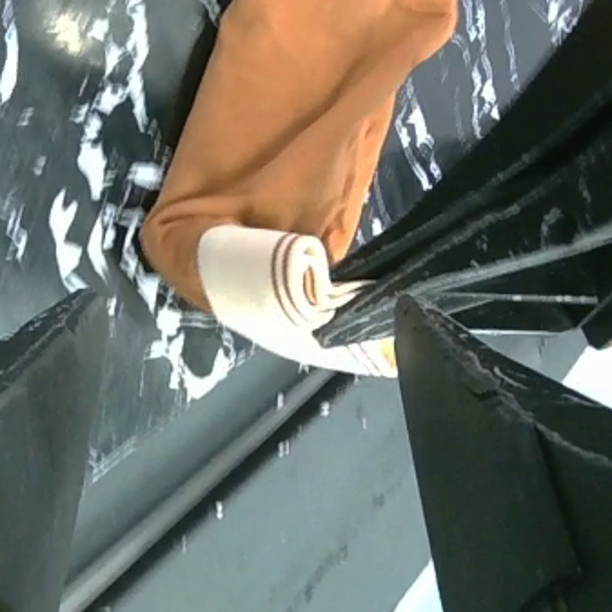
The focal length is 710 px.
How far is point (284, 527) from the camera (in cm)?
27.8
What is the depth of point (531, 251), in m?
0.170
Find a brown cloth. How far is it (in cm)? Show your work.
Position in the image: (335, 15)
Edge pixels: (217, 46), (391, 118)
Apparent size = sqrt((391 - 217)^2 + (118 - 46)^2) = 188 px
Real size ≈ 6.7 cm
Distance from the camera = focal length * real size / apparent size = 710 * 6.7 / 188 = 25.3 cm
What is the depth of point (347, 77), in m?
0.253
